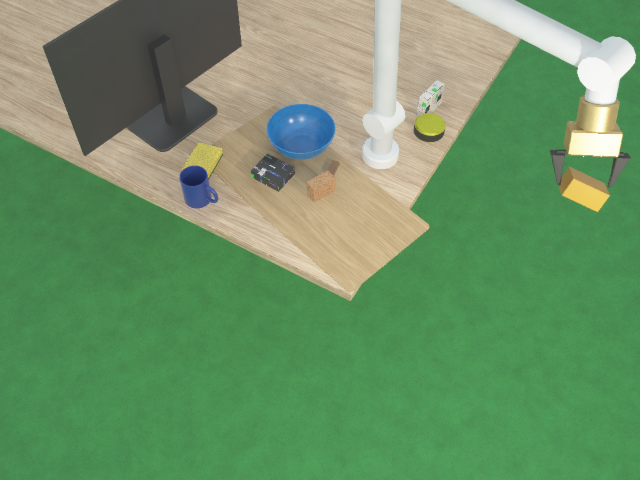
The image puts the monitor near (x=142, y=68) at a depth of six feet.
